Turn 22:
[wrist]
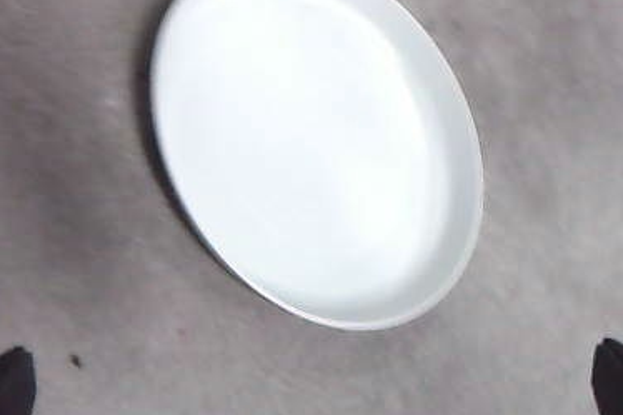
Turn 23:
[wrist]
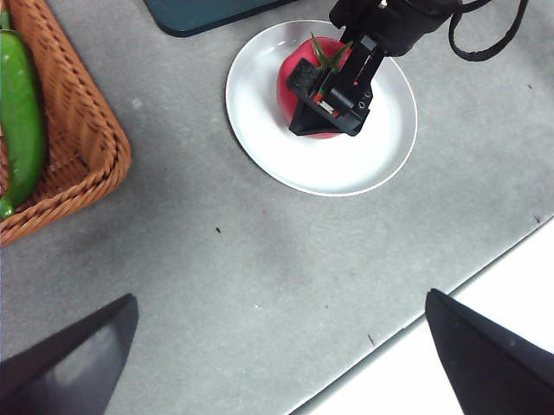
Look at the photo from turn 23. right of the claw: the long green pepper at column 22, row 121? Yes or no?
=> no
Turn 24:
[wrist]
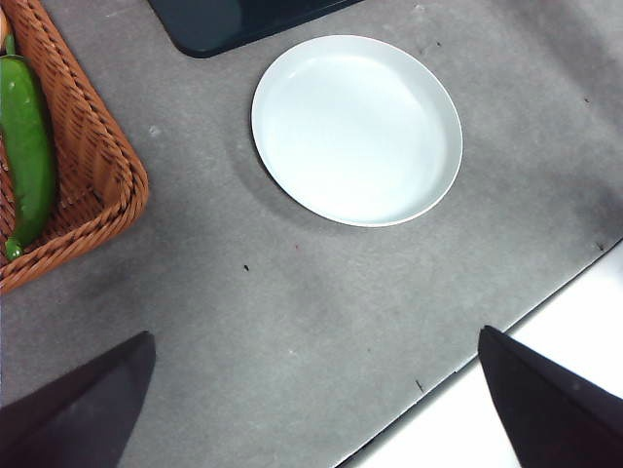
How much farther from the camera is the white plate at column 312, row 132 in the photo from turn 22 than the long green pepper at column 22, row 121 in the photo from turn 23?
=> 74 millimetres
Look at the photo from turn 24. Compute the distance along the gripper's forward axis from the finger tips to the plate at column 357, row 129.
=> 300 millimetres
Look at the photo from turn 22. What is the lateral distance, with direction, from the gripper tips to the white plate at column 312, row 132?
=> left: 4 millimetres
